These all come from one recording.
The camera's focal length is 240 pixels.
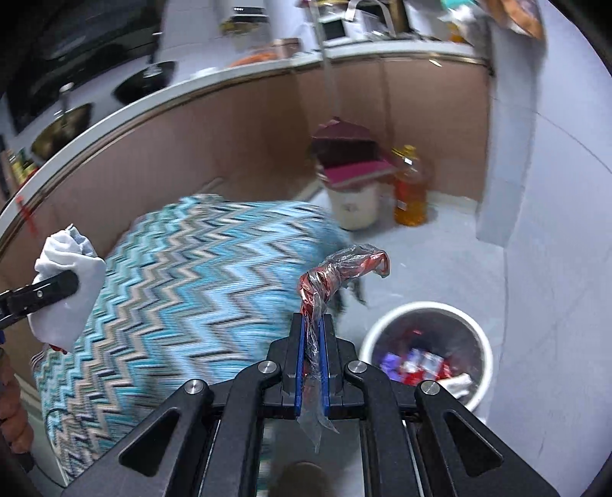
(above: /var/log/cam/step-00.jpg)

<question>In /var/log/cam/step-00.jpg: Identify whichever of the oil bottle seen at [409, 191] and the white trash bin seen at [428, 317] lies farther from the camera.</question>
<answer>the oil bottle</answer>
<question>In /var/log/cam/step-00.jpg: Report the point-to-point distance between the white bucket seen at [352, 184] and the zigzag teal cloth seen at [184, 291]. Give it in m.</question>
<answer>0.707 m</answer>
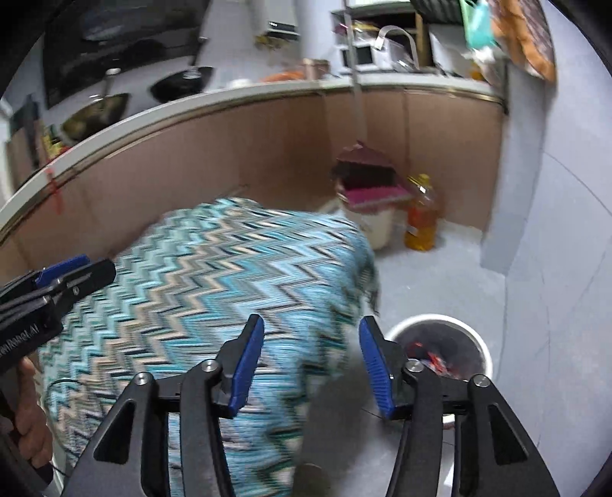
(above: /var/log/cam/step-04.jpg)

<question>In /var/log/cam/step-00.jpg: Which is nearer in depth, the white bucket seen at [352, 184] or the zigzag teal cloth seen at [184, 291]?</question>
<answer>the zigzag teal cloth</answer>
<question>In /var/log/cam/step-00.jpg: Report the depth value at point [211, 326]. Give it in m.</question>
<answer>0.240 m</answer>
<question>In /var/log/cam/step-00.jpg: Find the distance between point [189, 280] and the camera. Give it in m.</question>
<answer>0.305 m</answer>
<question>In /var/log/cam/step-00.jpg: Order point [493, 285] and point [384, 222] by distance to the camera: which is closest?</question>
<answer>point [493, 285]</answer>
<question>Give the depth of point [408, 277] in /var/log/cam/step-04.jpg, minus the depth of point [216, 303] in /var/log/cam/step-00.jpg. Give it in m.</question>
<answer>0.659 m</answer>
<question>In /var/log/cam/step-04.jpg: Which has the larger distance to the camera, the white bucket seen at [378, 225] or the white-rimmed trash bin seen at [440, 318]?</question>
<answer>the white bucket</answer>
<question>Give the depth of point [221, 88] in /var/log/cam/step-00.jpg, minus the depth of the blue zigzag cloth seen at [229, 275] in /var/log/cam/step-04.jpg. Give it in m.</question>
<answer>0.305 m</answer>
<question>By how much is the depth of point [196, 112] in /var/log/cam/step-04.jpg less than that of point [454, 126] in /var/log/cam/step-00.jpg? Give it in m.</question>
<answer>0.143 m</answer>
